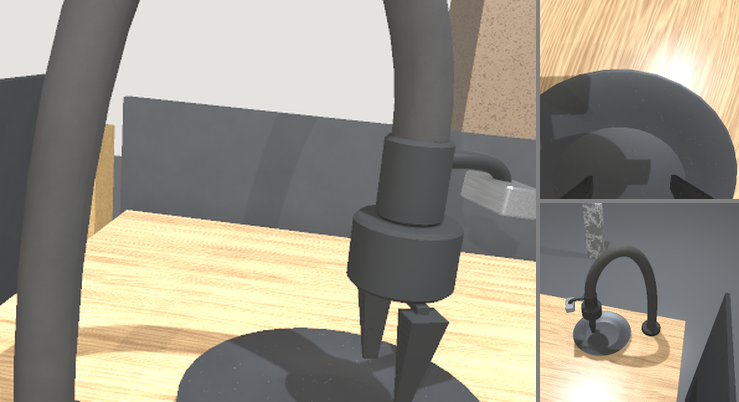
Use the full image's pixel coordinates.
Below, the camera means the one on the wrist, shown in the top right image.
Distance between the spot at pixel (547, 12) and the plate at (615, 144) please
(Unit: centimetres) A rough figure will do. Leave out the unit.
16

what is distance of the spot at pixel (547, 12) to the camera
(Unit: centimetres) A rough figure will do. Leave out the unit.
18

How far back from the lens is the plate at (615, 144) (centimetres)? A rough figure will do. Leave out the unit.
19

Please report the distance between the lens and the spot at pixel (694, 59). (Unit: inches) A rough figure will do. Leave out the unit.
8

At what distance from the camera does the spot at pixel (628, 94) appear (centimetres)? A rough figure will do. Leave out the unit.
18

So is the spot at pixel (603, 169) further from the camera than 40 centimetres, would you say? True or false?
False.

